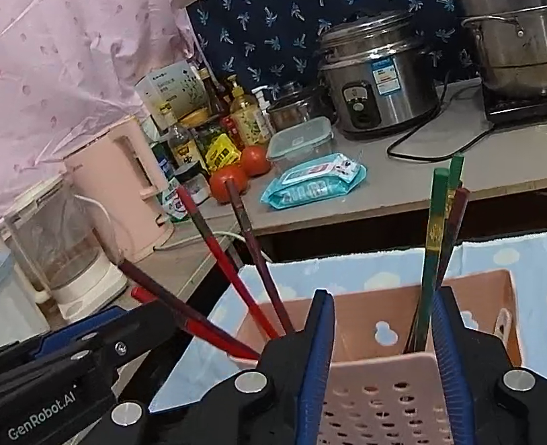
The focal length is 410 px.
Prompt: camera-to-spot at pixel x=28, y=212 minus camera-to-spot at pixel x=125, y=419? Answer in a sentence.
Response: Relative to the camera, the spot at pixel x=28, y=212 is deeper than the spot at pixel x=125, y=419 by 21.0 inches.

Prompt: Give the depth of the spot at pixel x=320, y=41 relative to the camera. Answer in a sentence.
Response: By my estimate, the spot at pixel x=320, y=41 is 34.2 inches from the camera.

Prompt: Not the pixel distance, the real one: how far is the spot at pixel x=77, y=134 from the spot at pixel x=164, y=54? Answer in a sentence.
Response: Measured in 3D, the distance from the spot at pixel x=77, y=134 to the spot at pixel x=164, y=54 is 17.4 inches.

Prompt: From this vantage point, how far off is the spot at pixel x=355, y=234? Answer in a sentence.
Response: The picture puts the spot at pixel x=355, y=234 at a depth of 27.3 inches.

